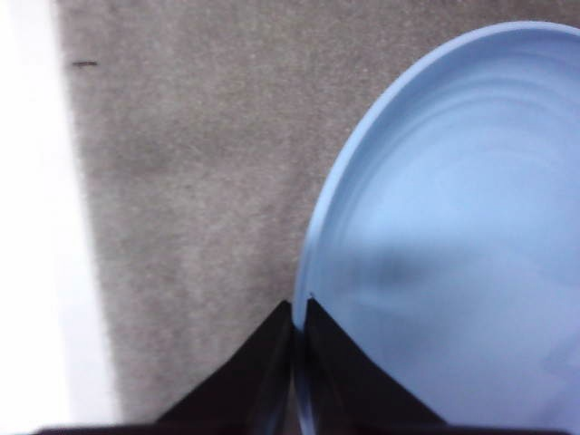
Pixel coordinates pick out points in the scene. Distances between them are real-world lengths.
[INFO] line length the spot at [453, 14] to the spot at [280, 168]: 4.0in
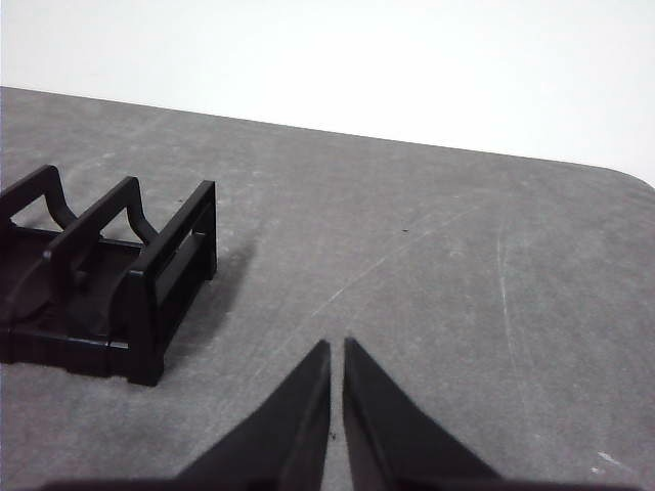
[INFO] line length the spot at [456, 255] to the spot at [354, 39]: 14.9in
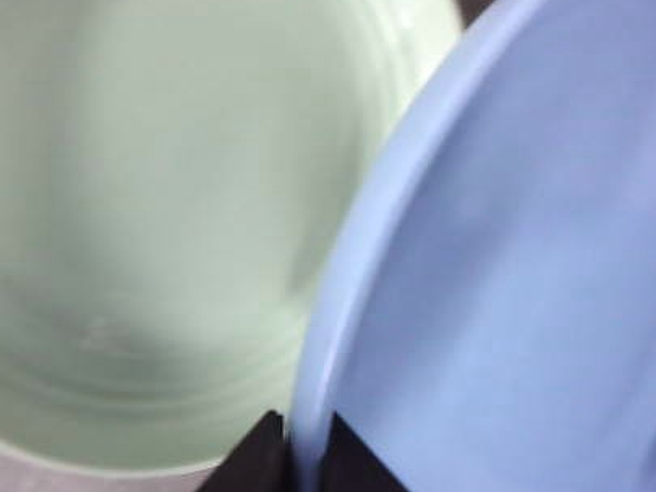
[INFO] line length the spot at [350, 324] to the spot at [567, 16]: 2.9in
